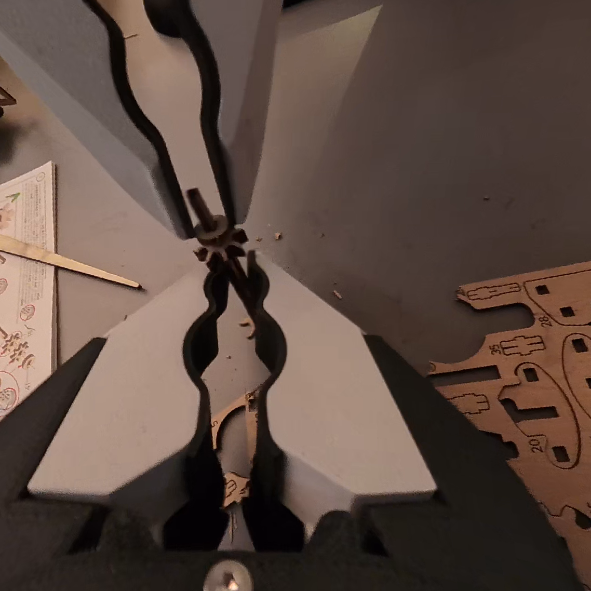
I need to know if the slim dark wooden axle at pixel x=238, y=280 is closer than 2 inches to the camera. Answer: no
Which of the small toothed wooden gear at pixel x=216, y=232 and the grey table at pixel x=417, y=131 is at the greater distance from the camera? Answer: The grey table, I'd say.
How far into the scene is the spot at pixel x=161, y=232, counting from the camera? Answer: The spot at pixel x=161, y=232 sits about 7.8 inches away.
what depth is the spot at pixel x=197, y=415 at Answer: 2.9 inches, roughly.
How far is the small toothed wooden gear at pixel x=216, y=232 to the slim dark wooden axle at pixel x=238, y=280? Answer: roughly 0.8 inches
